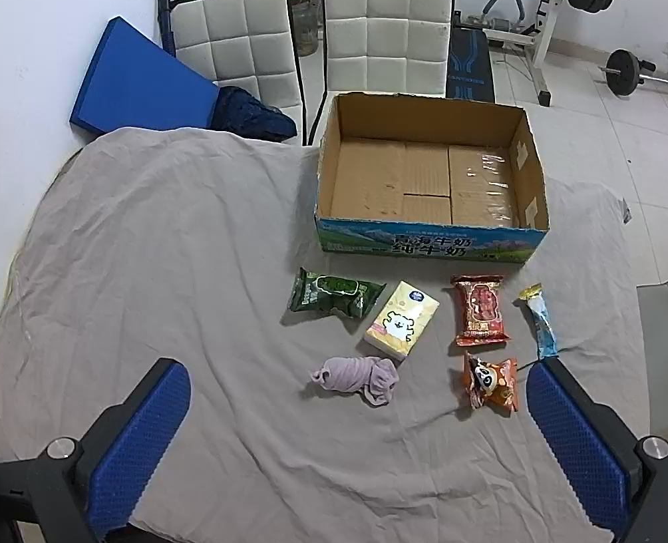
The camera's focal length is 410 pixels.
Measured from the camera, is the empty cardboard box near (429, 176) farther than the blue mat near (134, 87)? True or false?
False
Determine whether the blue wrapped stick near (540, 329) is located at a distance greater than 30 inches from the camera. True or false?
False
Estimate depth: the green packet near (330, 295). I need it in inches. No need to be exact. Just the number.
22
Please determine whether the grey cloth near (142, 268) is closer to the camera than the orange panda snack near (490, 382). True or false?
False
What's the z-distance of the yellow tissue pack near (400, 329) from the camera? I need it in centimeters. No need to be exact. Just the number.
53
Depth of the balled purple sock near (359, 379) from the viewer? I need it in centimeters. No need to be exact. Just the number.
51
